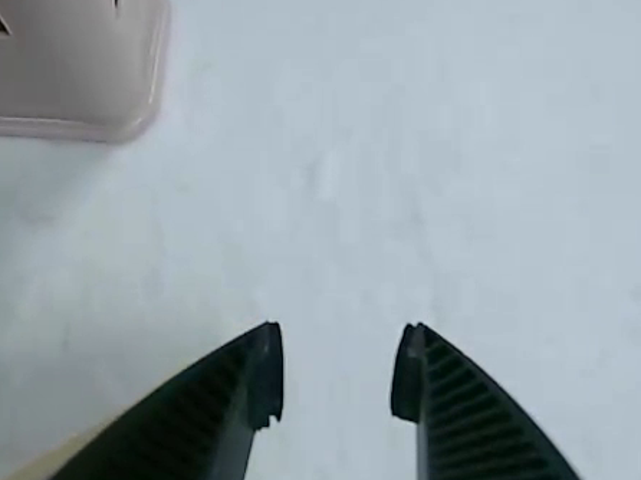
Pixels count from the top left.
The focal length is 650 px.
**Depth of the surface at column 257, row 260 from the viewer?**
222 mm

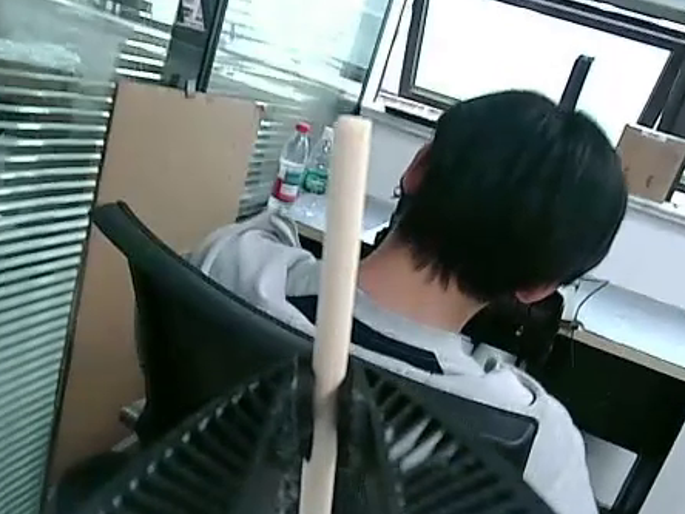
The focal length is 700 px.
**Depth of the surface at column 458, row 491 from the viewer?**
96 mm

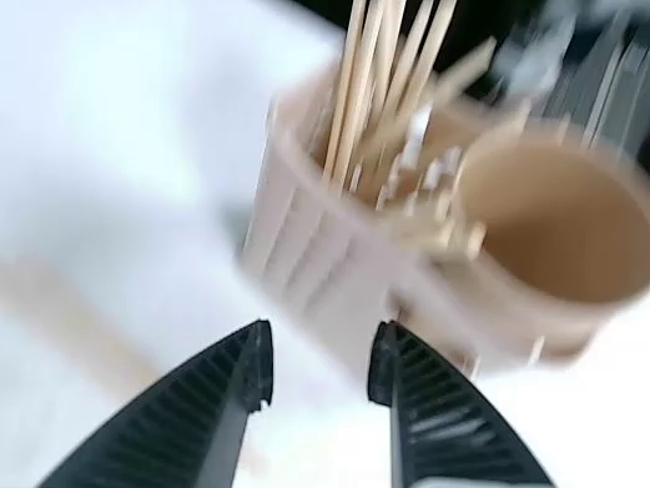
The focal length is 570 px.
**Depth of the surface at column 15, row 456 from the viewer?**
284 mm

